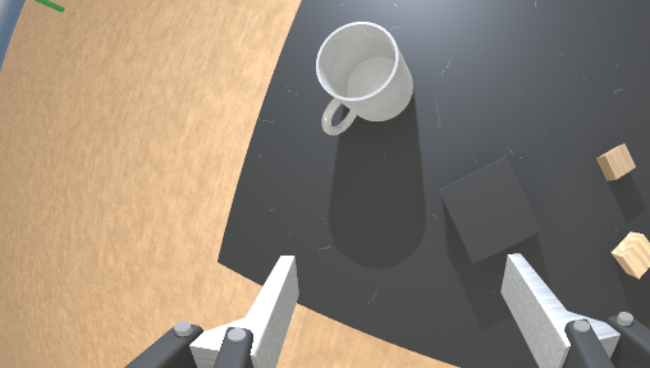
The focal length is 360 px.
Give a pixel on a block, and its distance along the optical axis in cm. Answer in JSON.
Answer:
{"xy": [635, 254], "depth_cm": 28.1}

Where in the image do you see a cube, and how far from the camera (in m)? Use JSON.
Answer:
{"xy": [616, 162], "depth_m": 0.299}

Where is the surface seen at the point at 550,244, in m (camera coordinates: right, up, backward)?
(0.251, -0.072, -0.350)

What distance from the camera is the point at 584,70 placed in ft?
1.111

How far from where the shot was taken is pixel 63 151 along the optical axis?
6.228 feet

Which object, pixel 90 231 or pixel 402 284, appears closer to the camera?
pixel 402 284

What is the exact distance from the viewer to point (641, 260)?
0.911ft

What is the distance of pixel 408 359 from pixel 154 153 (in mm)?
1340

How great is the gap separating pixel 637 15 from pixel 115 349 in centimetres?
234.4

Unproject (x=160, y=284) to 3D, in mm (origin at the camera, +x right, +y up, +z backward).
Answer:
(-748, -451, -1493)

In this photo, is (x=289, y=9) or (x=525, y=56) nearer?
(x=525, y=56)

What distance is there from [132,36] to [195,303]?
1.402m

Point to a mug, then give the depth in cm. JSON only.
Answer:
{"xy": [362, 73], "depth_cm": 44.0}

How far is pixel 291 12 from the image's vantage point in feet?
4.275

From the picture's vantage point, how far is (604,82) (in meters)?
0.328

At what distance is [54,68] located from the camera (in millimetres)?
2066

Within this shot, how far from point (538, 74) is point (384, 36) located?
0.190 metres

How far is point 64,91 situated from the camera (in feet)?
6.411

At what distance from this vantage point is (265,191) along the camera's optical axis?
48.8cm
